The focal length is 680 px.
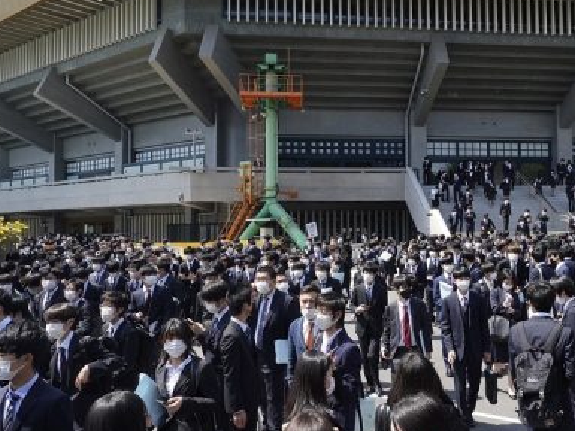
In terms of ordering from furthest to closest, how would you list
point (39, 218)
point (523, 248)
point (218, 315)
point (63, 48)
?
point (39, 218) → point (63, 48) → point (523, 248) → point (218, 315)

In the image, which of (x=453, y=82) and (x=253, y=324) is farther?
(x=453, y=82)

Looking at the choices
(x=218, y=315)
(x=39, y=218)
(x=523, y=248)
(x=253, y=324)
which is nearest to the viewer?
(x=218, y=315)

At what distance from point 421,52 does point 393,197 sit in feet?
23.2

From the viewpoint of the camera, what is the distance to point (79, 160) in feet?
147

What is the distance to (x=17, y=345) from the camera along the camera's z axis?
404cm

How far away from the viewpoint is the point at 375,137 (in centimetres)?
3599

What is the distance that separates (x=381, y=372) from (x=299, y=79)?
24213 mm

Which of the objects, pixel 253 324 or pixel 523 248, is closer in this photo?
pixel 253 324

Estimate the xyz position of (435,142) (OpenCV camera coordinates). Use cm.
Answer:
(796, -395, 3595)

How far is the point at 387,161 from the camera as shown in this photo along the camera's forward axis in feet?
117

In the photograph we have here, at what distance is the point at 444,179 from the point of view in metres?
29.7

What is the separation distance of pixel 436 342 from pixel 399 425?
423 inches

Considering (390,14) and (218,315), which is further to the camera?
(390,14)

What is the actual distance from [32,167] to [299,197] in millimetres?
24702

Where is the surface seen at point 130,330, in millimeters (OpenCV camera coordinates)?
(-1419, 1055, 6559)

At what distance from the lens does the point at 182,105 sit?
1410 inches

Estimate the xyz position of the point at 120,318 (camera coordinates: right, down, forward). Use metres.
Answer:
(-1.54, 0.96, 6.69)

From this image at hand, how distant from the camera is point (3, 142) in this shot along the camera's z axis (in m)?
50.4

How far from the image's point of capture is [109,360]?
17.1ft

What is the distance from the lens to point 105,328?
677cm

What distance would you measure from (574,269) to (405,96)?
2459 centimetres

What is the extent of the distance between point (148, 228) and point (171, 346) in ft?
114
